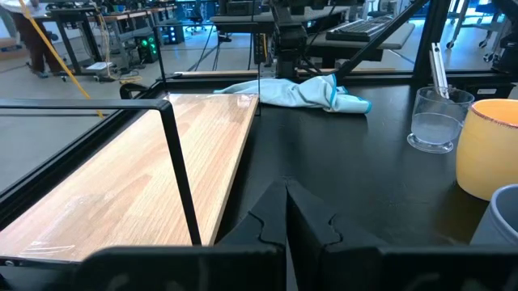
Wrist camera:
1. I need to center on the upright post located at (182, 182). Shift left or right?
Left
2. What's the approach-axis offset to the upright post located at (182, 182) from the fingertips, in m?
0.042 metres
